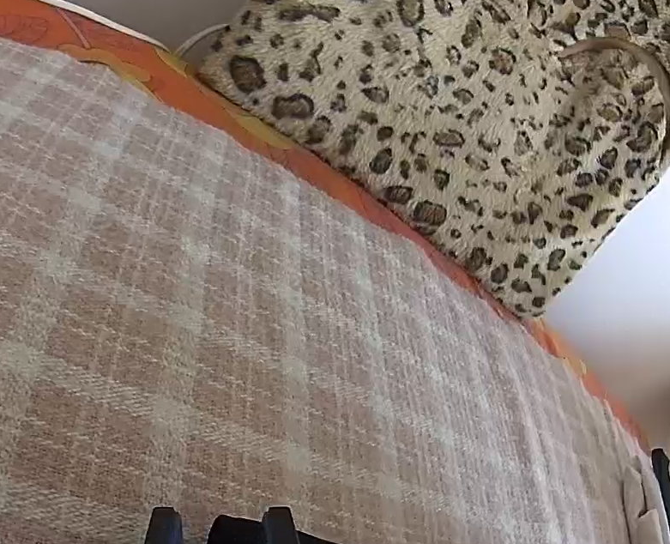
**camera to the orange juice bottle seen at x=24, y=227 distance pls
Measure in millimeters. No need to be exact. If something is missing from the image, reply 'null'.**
null

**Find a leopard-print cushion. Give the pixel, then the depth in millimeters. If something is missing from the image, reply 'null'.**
x=473, y=41, 349 millimetres

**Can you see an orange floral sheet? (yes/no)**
Yes

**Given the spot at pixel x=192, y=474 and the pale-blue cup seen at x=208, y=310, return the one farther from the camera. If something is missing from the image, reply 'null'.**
null

